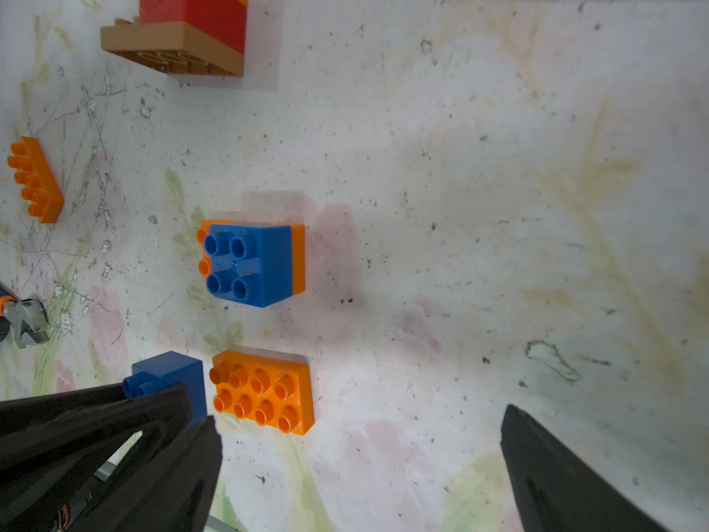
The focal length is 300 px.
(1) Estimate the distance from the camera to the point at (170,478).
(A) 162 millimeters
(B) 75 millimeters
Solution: B
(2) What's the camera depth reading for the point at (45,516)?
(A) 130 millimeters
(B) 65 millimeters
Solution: A
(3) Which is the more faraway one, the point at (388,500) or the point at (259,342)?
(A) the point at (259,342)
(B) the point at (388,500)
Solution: A
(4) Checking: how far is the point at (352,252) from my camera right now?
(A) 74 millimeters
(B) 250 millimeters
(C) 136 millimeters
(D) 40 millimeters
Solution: C
